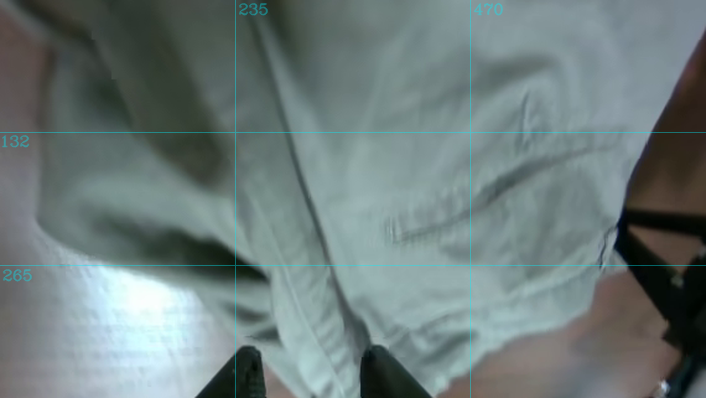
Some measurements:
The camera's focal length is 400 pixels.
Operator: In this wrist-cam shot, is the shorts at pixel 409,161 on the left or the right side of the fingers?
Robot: Right
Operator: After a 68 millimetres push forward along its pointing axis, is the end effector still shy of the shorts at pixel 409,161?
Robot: Yes
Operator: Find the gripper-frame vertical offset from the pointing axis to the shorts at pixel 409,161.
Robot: 19 millimetres up
